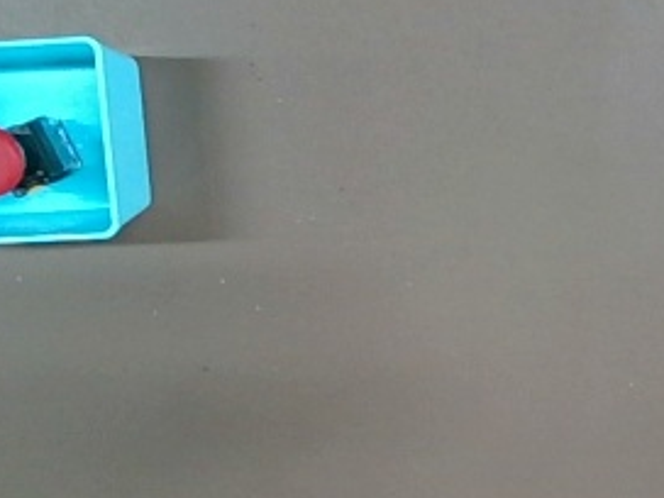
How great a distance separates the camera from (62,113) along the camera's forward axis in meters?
0.604

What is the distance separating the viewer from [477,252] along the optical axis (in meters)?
0.575

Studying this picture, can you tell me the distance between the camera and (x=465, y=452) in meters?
0.598

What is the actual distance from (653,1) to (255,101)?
0.245 m

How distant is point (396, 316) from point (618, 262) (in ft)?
0.463

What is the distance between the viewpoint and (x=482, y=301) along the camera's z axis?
1.903 feet

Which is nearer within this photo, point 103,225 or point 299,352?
point 103,225

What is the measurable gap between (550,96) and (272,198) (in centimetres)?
18.0

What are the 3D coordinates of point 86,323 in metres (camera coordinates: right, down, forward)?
(-0.149, 0.046, 0.626)

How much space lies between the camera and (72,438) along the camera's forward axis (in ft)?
2.100

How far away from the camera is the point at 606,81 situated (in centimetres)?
54.5

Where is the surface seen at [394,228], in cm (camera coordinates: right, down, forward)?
(3.9, -1.3, 58.2)

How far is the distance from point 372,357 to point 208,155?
0.523 feet

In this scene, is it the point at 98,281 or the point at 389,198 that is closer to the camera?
the point at 389,198

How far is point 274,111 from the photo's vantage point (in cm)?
58.3

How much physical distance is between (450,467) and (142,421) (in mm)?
196

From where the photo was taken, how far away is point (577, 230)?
0.563 m

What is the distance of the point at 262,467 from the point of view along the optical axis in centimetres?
62.2

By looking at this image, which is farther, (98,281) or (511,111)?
(98,281)

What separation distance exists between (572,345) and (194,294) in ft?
0.776

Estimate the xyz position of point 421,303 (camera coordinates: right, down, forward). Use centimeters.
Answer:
(5.6, 3.4, 58.7)
